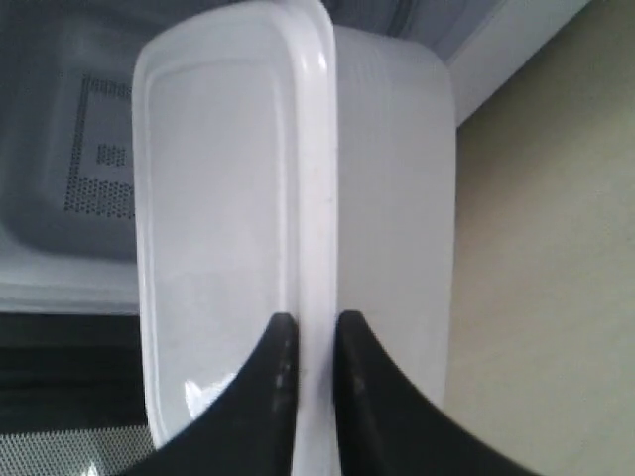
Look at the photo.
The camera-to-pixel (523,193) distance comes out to 21 cm.
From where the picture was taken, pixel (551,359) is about 19 cm away.
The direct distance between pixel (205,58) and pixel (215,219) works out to 5 cm.
